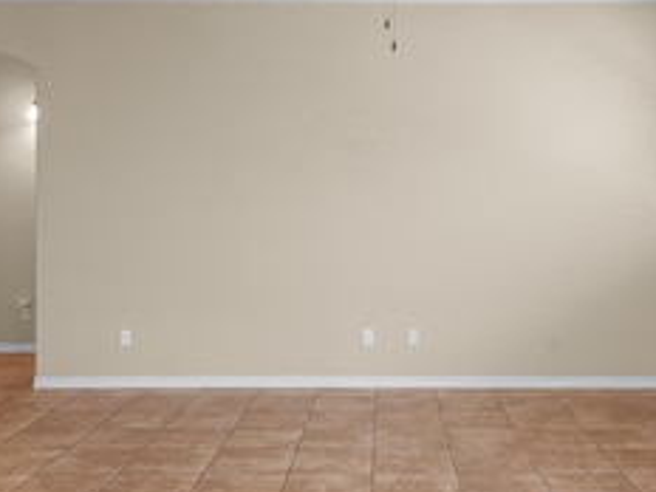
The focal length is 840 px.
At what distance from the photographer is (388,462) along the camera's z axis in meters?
4.36

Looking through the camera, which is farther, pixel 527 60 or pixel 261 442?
pixel 527 60

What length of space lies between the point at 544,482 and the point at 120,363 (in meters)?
3.34

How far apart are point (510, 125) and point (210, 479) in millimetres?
3251

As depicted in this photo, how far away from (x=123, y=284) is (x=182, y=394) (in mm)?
898

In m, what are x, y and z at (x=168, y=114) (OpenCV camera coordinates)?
(-1.12, -0.95, 6.09)

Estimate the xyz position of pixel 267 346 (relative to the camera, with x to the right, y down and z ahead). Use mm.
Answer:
(-414, 710, 6120)

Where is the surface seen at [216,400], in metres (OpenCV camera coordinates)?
(-0.74, 1.04, 5.84)

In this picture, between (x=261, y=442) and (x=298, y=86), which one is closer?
(x=261, y=442)

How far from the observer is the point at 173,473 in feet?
14.0

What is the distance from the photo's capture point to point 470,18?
589 cm

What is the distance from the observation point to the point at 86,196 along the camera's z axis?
615 cm

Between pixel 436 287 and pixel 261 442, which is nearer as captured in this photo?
pixel 261 442

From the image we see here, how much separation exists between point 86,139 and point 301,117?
1538 mm

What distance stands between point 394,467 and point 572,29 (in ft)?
11.2

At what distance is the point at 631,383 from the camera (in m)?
5.92

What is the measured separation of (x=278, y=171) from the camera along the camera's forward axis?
19.9ft

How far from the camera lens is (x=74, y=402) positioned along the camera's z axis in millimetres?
5798

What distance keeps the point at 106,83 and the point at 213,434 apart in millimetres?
2675

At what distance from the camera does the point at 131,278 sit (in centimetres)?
616

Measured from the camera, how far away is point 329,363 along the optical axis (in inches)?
240
